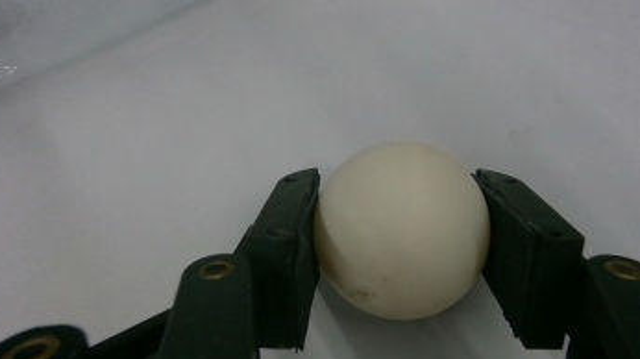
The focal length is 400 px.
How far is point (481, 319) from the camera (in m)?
0.103
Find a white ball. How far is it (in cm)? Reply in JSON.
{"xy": [400, 211], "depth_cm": 6.4}
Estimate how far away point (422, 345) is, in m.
0.101
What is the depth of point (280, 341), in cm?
6.8
